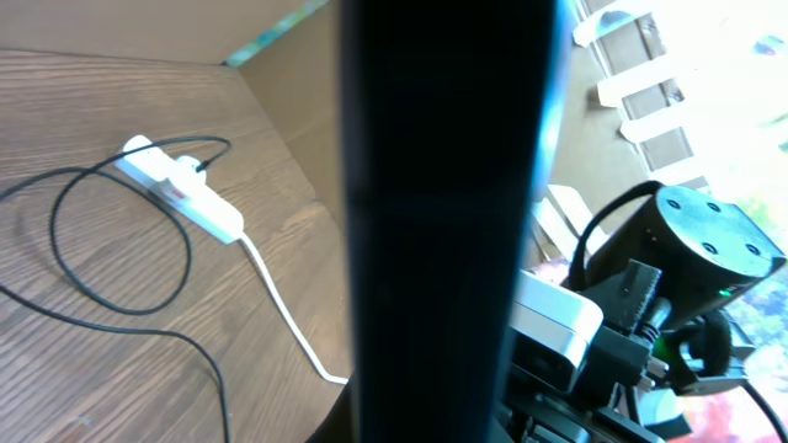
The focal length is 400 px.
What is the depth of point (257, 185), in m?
0.82
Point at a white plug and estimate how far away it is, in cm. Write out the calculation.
Position in the image: (170, 177)
Endpoints: (139, 151), (243, 224)
Apparent size = √((243 - 139)² + (224 - 151)²) = 127 px
True size ≈ 18.6 cm
Depth = focal length × true size / apparent size = 400 × 18.6 / 127 = 58.6 cm
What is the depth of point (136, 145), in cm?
55.0
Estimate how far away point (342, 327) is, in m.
0.86
